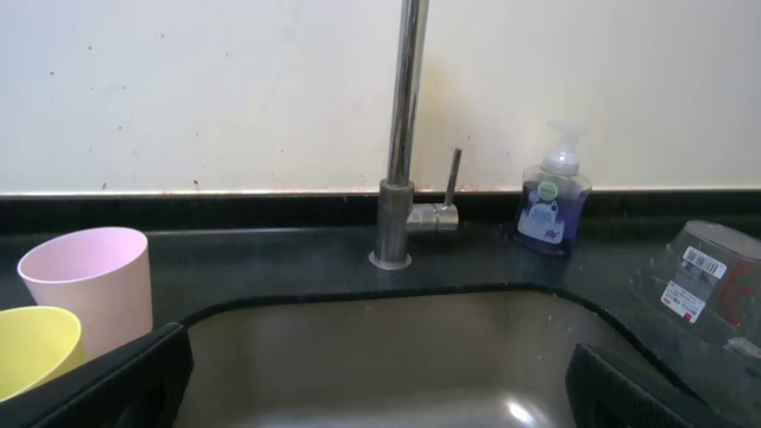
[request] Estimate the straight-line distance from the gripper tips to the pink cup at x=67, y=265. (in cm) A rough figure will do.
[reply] 30 cm
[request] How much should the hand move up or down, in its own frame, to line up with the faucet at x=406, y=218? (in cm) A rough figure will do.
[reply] 13 cm down
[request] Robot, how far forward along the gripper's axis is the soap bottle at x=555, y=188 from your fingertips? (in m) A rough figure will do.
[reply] 0.36 m
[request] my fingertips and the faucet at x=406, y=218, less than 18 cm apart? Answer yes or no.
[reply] No
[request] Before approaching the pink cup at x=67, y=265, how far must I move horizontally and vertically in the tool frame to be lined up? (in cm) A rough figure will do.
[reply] 24 cm to the left, then 9 cm down
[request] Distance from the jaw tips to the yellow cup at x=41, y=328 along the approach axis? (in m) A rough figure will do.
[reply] 0.09 m
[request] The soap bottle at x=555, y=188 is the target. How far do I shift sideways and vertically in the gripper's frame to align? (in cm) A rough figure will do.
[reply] 21 cm to the right, then 12 cm down
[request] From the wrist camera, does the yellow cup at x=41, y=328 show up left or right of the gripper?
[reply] Left
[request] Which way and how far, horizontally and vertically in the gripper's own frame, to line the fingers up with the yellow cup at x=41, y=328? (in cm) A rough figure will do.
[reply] 20 cm to the left, then 9 cm down
